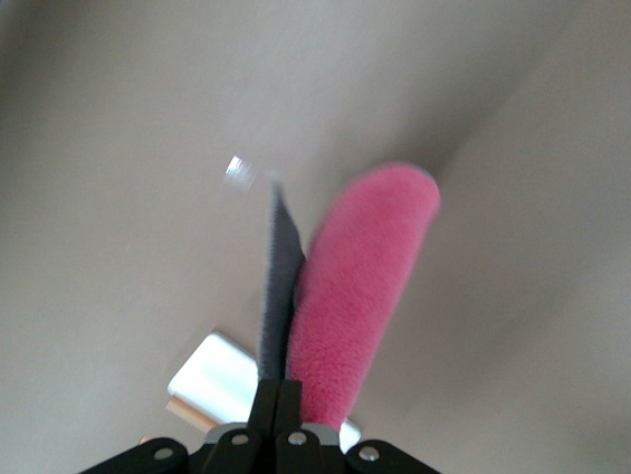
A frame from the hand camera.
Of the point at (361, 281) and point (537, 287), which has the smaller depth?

Pretty sure it's the point at (361, 281).

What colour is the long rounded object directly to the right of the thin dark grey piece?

Pink

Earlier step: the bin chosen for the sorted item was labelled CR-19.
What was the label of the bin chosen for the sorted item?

The bin was labelled CR-19.

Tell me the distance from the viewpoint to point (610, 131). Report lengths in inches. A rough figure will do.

Depth: 17 in.

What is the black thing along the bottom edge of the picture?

Part of the gripper

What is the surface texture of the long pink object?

Fuzzy

